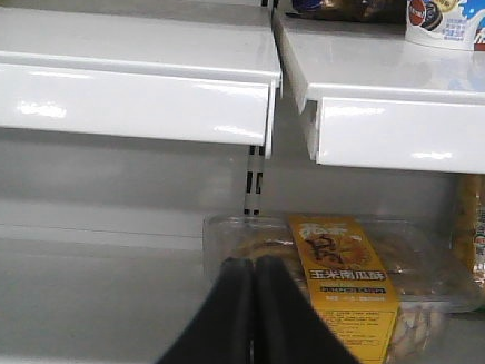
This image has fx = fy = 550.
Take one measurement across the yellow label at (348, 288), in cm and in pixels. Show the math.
True size ≈ 16.2 cm
Edge pixels: (312, 216), (384, 359)
Apparent size = √((384 - 312)² + (359 - 216)²) = 160 px
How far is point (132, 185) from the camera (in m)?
0.66
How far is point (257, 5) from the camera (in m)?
0.57
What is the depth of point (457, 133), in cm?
23.2
